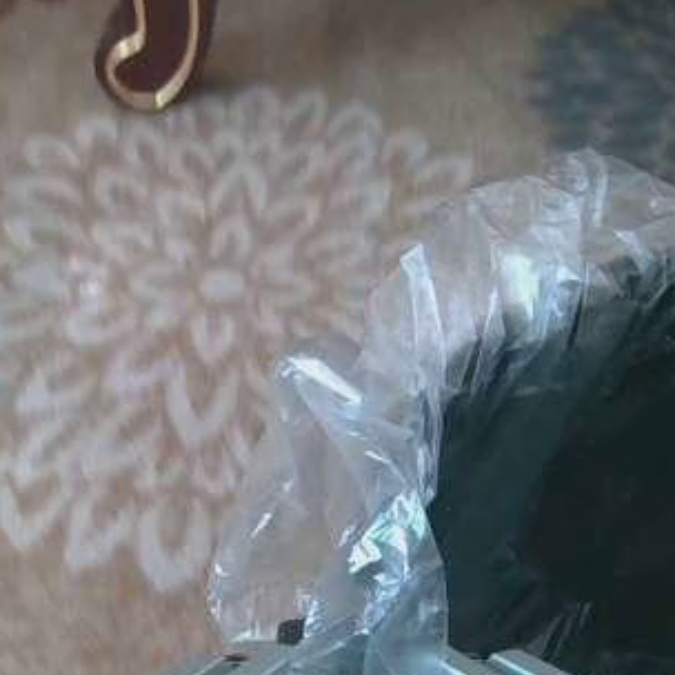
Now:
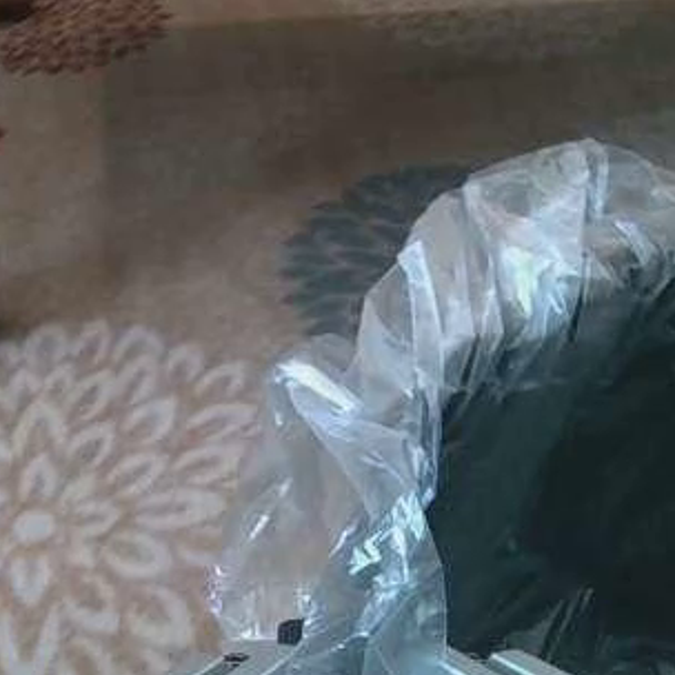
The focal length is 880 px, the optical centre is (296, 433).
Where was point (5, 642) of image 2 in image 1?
[178, 395]
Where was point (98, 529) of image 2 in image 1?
[291, 300]
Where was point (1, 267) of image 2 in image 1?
[217, 20]
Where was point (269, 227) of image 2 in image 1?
[518, 25]
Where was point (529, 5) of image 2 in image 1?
out of view
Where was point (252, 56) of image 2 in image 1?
out of view
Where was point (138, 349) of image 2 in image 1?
[356, 128]
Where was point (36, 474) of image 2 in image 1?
[230, 234]
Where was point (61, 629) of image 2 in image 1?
[238, 393]
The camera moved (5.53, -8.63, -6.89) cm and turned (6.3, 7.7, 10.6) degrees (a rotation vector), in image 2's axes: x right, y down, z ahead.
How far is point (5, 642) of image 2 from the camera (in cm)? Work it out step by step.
In image 1: (178, 395)
Lens distortion: small
Corrected for the turn = (178, 395) rotated by (-6.3, -7.7, -10.6) degrees = (59, 526)
Shift in y = 526 - 642 = -116 px
Pixels from centre = 526 - 433 = 93 px
Depth = (focal length * move down - pixels from centre * move ahead) / shift = (880 * (-8.63) - 93 * (-6.89)) / (-116) = (-7594.4 - (-640.77)) / (-116) = -6953.63 / (-116) = 59.9 cm
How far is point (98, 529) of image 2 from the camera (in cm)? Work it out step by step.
In image 1: (291, 300)
Lens distortion: small
Corrected for the turn = (291, 300) rotated by (-6.3, -7.7, -10.6) degrees = (158, 411)
Shift in y = 411 - 529 = -118 px
Pixels from centre = 411 - 433 = -22 px
Depth = (focal length * move down - pixels from centre * move ahead) / shift = (880 * (-8.63) - (-22) * (-6.89)) / (-118) = (-7594.4 - 151.58) / (-118) = -7745.98 / (-118) = 65.6 cm
